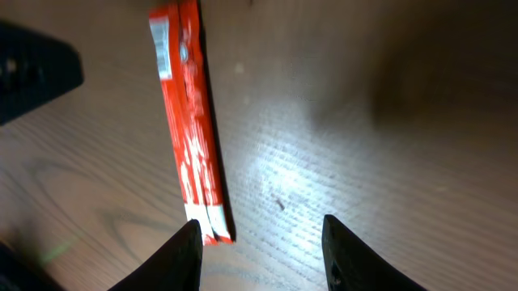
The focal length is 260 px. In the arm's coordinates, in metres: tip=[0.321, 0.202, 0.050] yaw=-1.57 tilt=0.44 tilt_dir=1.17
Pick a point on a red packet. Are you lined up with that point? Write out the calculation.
Red packet: at (175, 19)
Where the gripper would land: (299, 180)
Gap right in the image: about -0.072 m
Gap up in the image: about 0.088 m
Image right, in the arm's axes = (cos(yaw), sin(yaw)) = (cos(-1.57), sin(-1.57)) = (0.001, -1.000)
Image up, in the arm's axes = (-sin(yaw), cos(yaw)) = (1.000, 0.001)
Move = gap right * image right + gap up * image up = -0.072 * (0.001, -1.000) + 0.088 * (1.000, 0.001) = (0.088, 0.072) m
New position = tip + move = (0.321, 0.202) + (0.088, 0.072) = (0.409, 0.274) m
Length of the move = sqrt(0.088^2 + 0.072^2) = 0.114 m
Lined up (within 0.02 m)? 0.114 >= 0.02, so no
